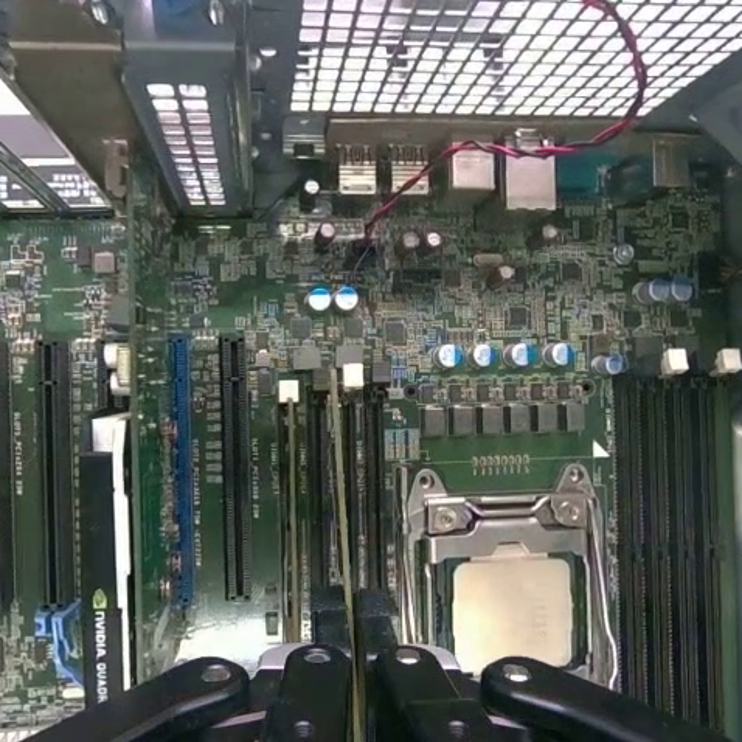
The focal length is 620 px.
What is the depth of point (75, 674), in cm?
19.9
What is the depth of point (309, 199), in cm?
21.5
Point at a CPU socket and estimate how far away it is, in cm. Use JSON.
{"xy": [514, 579], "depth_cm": 21.6}
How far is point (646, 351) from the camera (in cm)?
22.1
